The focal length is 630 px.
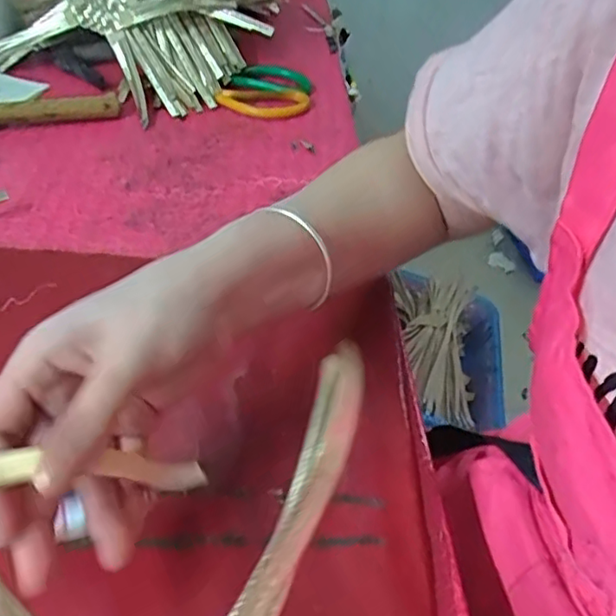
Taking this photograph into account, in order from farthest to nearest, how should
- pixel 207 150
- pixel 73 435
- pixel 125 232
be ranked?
pixel 207 150 → pixel 125 232 → pixel 73 435

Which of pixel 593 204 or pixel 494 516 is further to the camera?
pixel 494 516

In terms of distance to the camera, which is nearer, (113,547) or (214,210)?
(113,547)

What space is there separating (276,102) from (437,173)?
34.5cm

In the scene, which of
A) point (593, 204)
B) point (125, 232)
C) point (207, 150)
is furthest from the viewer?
point (207, 150)

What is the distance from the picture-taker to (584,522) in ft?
0.813

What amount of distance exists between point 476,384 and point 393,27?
779 millimetres

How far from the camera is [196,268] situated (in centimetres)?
25.7

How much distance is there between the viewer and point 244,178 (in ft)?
1.822

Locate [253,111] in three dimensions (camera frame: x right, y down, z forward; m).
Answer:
(-0.054, -0.198, 0.632)

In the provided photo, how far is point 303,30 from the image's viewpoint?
2.825 feet

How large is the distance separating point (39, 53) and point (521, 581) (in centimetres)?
64.7

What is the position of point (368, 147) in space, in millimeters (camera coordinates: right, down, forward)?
(36, -97, 378)

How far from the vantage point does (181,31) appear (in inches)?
25.87

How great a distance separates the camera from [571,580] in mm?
328

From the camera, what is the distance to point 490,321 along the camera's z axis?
1.263 metres

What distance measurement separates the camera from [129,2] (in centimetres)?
62.9

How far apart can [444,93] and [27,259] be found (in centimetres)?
29.3

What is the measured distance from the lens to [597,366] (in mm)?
237

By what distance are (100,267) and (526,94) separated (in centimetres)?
30.3

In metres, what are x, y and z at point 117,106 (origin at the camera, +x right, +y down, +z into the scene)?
(-0.186, -0.196, 0.610)

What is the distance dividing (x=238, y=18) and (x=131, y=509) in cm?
55.9

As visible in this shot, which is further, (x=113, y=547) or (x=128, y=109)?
(x=128, y=109)
